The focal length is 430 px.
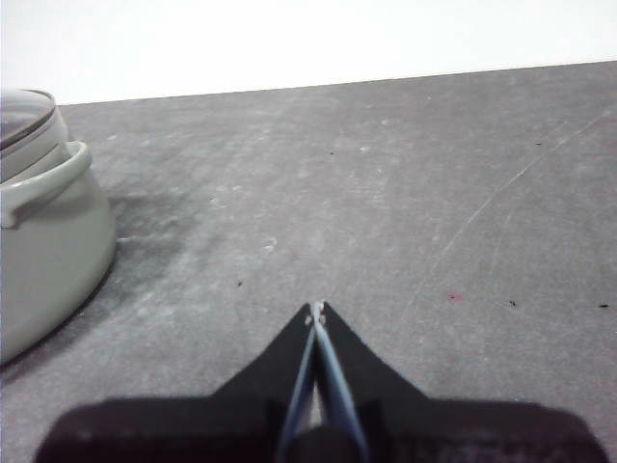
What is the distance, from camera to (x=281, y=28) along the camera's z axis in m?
0.724

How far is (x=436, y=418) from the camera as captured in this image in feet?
0.179

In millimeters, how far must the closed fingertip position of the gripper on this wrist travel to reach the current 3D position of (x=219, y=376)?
160

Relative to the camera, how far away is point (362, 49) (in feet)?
2.356

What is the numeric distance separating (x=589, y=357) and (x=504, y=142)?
0.953 ft

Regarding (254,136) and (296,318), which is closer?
(296,318)

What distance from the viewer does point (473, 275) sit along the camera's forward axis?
1.013ft

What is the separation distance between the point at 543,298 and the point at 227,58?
674 mm

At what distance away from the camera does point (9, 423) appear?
0.854ft

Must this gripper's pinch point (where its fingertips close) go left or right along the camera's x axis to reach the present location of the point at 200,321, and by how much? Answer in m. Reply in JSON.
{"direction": "left", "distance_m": 0.083}

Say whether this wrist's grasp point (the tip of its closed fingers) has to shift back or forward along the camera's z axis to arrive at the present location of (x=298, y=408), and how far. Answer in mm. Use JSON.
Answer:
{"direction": "back", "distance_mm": 42}

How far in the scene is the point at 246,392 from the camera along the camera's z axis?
0.080 metres

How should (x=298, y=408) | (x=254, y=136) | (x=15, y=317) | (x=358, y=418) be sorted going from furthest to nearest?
(x=254, y=136), (x=15, y=317), (x=298, y=408), (x=358, y=418)

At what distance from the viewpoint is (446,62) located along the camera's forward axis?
704mm

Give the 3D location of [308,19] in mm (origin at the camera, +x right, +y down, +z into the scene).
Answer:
(-12, -341, 707)

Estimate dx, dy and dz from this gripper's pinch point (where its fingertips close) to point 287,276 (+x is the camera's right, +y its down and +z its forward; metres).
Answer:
(-0.022, 0.010, 0.205)

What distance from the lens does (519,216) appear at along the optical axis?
359mm

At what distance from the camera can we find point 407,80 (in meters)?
0.712

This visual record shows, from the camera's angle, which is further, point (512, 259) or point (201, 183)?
point (201, 183)

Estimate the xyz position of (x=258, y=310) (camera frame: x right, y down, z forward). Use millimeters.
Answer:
(-41, 58, 312)

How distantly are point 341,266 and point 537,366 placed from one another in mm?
149

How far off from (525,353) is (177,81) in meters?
0.767

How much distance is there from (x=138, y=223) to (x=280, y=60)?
0.441 meters

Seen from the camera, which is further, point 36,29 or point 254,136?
point 36,29

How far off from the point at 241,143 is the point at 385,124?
0.632 feet

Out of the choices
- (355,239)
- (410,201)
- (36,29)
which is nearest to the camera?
(355,239)

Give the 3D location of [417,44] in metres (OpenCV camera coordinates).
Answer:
(0.162, -0.296, 0.697)
